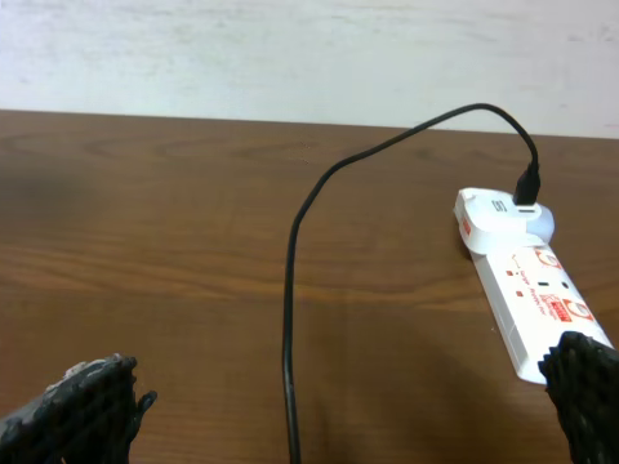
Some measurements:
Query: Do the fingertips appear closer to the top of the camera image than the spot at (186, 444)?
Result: Yes.
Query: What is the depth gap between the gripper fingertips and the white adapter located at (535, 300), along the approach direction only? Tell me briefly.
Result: 6.6 inches forward.
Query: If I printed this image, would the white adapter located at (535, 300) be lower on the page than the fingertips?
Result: No.
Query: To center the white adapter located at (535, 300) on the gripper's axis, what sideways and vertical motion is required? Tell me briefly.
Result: It's 5.6 inches right and 3.6 inches down.
